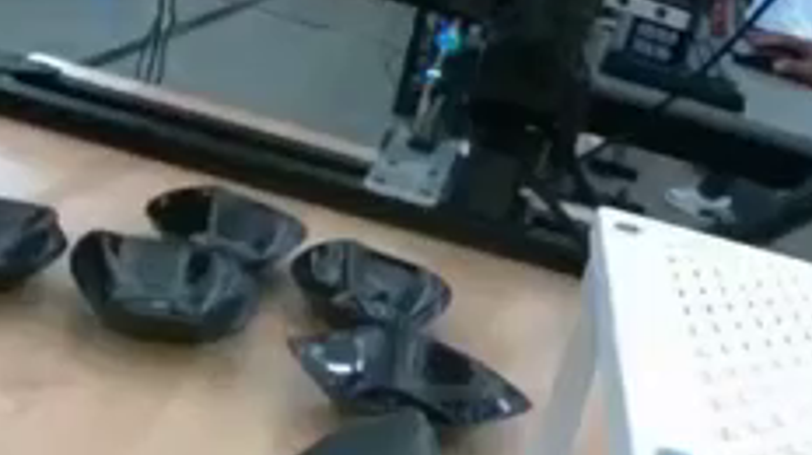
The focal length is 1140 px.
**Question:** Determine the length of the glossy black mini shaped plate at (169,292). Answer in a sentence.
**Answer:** At its longest, the glossy black mini shaped plate at (169,292) measures roughly 0.081 m.

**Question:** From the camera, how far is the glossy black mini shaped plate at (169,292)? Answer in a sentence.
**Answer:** The range from the camera to the glossy black mini shaped plate at (169,292) is 0.515 m.

